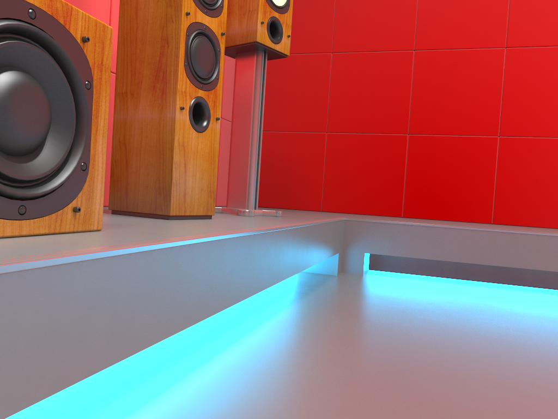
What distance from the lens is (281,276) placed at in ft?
4.33

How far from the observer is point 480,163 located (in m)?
2.78

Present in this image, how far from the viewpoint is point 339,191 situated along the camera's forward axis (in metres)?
3.03

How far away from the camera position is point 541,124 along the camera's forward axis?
2.68 metres

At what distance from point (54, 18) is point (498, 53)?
2.64m

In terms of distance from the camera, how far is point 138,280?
0.67 m

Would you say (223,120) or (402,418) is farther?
(223,120)

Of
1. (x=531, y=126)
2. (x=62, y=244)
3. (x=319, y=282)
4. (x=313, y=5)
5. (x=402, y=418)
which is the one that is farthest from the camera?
(x=313, y=5)

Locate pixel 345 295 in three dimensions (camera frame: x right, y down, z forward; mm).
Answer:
(231, 301, 1687)

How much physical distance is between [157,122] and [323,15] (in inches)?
82.6

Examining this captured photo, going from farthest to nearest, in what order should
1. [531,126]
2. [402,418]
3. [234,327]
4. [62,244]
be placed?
[531,126]
[234,327]
[402,418]
[62,244]

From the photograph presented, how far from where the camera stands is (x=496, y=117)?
2751mm

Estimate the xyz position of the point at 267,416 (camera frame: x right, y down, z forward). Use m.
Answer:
(-0.02, 0.31, 0.73)

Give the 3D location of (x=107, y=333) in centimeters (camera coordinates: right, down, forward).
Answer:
(-22, 16, 61)

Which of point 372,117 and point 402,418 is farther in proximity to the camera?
point 372,117

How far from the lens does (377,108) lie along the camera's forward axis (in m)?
2.95

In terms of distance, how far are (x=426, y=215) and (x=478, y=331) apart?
5.30ft

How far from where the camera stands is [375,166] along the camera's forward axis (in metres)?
2.96

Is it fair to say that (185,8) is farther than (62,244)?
Yes

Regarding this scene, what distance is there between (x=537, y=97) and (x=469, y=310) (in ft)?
5.48

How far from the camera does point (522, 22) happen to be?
8.88 feet

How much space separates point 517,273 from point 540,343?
1.03 m

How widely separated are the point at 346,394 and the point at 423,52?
8.21 ft
